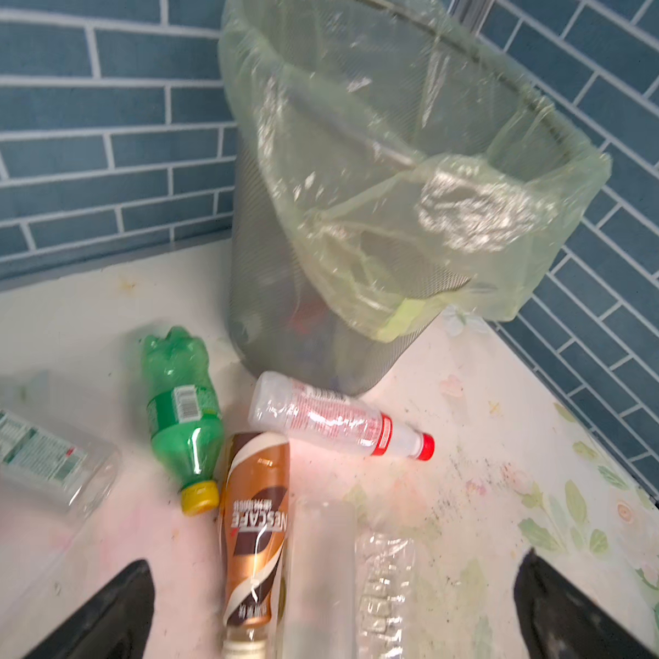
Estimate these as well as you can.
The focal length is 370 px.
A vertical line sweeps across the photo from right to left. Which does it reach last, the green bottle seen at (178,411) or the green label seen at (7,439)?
The green label.
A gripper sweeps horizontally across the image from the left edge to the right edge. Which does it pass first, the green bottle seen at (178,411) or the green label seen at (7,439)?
The green label.
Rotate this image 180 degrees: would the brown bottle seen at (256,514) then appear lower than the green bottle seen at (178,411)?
No.
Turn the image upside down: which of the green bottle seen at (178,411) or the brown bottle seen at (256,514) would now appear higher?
The brown bottle.
